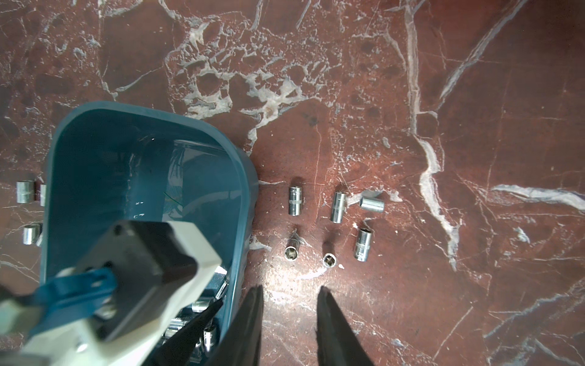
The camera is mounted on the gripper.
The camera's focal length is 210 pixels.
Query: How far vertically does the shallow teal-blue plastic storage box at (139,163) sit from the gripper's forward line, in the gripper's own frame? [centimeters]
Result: up by 0.5
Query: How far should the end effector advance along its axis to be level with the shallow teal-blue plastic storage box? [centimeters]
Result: 14.0
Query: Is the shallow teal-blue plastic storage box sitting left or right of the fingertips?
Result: left
